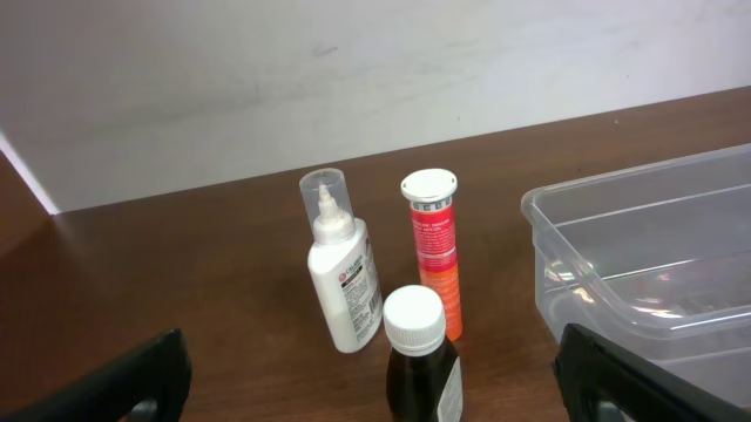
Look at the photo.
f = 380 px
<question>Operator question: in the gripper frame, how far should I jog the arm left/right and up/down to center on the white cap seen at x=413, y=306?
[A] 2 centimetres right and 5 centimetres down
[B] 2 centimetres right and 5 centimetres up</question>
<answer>A</answer>
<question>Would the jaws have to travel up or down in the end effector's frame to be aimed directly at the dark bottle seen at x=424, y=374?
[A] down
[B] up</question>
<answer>A</answer>
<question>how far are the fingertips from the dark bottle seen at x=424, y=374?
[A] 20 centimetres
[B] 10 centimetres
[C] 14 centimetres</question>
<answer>B</answer>
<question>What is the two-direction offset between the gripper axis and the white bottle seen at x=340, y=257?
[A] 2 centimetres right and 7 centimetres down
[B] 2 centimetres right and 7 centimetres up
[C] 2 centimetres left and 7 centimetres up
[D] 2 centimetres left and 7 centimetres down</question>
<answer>D</answer>
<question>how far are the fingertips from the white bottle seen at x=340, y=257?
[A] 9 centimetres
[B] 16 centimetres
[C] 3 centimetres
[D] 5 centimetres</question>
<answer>B</answer>
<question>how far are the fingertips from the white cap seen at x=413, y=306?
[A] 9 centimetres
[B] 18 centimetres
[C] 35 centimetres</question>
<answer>A</answer>
